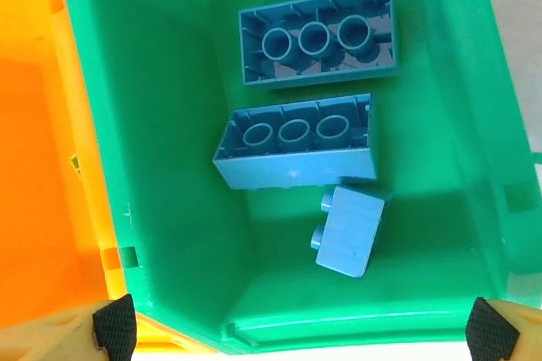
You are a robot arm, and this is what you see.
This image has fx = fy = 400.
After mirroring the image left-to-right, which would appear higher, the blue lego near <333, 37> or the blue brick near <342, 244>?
the blue lego

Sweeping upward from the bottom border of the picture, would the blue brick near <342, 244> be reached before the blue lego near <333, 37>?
yes

